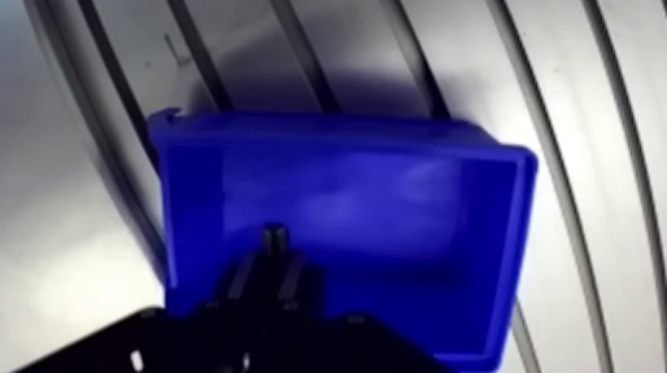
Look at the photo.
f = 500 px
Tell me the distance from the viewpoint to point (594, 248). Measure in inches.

10.2 inches.

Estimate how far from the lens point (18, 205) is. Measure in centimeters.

27.1 centimeters.

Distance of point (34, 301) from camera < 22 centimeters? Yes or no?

No.

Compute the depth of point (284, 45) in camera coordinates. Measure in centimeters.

24.5 centimeters.

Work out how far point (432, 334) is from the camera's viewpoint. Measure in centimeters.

22.3 centimeters.

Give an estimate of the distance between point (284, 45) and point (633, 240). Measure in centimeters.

22.7 centimeters.

